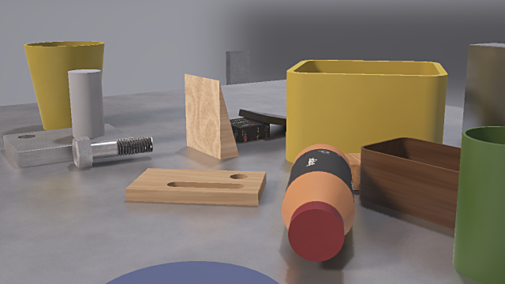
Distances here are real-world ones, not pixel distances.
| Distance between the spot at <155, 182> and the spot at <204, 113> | 13.2 centimeters |
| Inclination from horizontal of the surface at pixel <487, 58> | 90 degrees |
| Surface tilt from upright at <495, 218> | 0 degrees |
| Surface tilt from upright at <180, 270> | 90 degrees |
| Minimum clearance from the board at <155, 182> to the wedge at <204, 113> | 6.8 centimeters |
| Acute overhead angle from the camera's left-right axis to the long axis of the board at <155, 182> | 7 degrees |
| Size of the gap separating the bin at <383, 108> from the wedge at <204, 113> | 4.5 centimeters |
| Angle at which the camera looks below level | 13 degrees |
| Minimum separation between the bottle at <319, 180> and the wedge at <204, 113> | 13.0 centimeters |
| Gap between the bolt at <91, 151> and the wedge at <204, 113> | 4.8 centimeters |
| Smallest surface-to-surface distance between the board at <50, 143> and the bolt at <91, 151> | 0.9 centimeters |
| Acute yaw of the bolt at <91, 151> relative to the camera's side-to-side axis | 26 degrees |
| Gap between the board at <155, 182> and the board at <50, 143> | 9.5 centimeters |
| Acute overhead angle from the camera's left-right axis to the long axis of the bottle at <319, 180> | 82 degrees |
